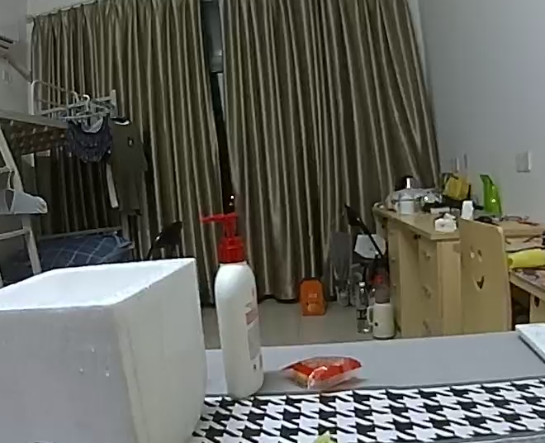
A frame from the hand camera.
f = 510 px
<question>Estimate the distance from the camera to the point at (95, 356). No need to be exact.</question>
<answer>33cm.</answer>
<question>Estimate the distance from the camera to the point at (23, 142). No need to be exact.</question>
<answer>326cm.</answer>
<question>Estimate the distance from the camera to the point at (156, 29). No need to be exact.</question>
<answer>402cm.</answer>
<question>Estimate the distance from the camera to the point at (432, 155). No need to be exact.</question>
<answer>390cm.</answer>
<question>Estimate the distance from the camera to the point at (327, 380). No need to be exact.</question>
<answer>53cm.</answer>
<question>Estimate the distance from the camera to the point at (204, 224). No need to be exact.</question>
<answer>410cm.</answer>
